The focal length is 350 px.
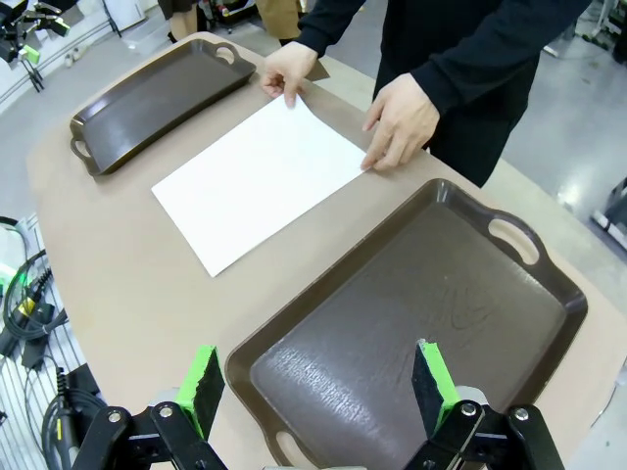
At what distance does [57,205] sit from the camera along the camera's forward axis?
1.852ft

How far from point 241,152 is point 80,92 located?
10.239ft

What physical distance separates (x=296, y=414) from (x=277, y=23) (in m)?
2.076

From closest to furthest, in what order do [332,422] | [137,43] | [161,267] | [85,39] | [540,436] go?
[540,436] → [332,422] → [161,267] → [137,43] → [85,39]

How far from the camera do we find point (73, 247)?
0.510 metres

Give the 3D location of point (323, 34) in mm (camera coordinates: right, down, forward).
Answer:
(15, -372, 546)

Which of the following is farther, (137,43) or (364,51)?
(137,43)

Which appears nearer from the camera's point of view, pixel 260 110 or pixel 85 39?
pixel 260 110

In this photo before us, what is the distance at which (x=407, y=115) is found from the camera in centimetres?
44.6

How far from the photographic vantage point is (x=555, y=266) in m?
0.388

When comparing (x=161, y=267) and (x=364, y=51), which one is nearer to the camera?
(x=161, y=267)

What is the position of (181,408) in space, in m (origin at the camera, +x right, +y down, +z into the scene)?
(-0.039, 0.048, 0.091)

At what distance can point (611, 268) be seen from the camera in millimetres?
1298

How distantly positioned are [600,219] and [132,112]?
2045 mm

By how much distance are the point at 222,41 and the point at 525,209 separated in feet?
4.920

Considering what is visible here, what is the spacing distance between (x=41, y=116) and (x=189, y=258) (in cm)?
341.5

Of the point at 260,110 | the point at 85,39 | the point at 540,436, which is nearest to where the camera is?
the point at 540,436

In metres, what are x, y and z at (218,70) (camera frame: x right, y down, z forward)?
(-0.213, -0.388, 0.698)

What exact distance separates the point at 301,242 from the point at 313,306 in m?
0.096

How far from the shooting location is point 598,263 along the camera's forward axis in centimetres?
132.2

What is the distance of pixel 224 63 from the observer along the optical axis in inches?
27.94

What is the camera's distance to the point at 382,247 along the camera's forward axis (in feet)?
1.472

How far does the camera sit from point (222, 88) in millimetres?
627
